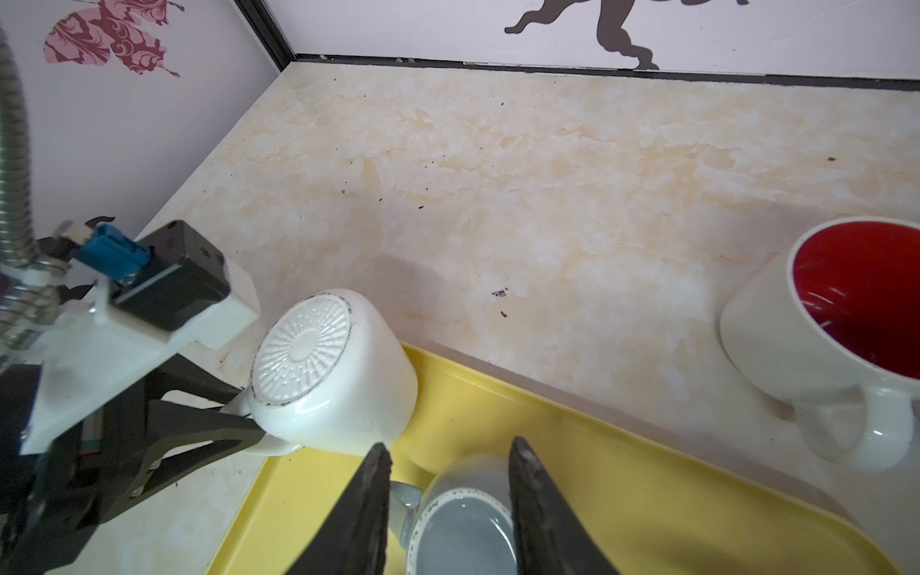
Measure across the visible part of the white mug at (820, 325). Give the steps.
True span ≈ 13.0 cm
Opposite edges: (820, 225), (820, 454)
Span in the image = 454 - 225 = 229 px
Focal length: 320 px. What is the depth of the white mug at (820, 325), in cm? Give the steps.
Depth = focal length · true span / span in the image = 320 · 13.0 / 229 = 18.2 cm
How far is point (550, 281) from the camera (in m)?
0.284
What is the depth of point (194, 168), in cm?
55.4
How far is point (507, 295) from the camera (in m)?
0.289
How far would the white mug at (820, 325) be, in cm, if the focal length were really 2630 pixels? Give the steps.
Depth = focal length · true span / span in the image = 2630 · 13.0 / 229 = 149.3 cm
